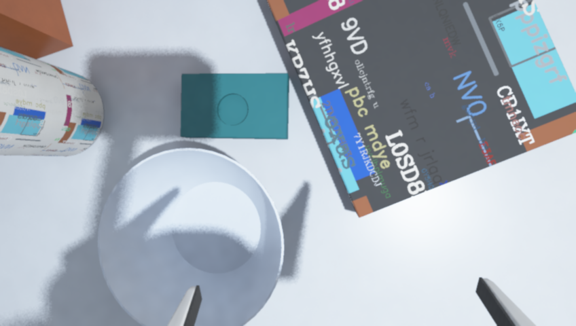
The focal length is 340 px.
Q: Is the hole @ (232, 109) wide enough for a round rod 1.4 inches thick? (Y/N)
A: N
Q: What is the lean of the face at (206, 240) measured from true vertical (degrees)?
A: 90 deg
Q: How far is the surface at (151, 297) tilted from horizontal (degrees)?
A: 69 deg
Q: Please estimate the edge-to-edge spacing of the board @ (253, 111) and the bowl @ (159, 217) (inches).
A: 0.9 inches
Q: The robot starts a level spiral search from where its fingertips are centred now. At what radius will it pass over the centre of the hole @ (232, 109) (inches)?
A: 3.9 inches
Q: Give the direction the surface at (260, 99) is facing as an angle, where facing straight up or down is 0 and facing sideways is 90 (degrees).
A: 0 deg
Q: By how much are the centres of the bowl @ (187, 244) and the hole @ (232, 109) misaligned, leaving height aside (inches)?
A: 3.5 inches
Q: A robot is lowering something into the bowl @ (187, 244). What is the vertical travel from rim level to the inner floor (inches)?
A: 2.0 inches
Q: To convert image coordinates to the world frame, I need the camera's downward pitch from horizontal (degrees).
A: 84 deg
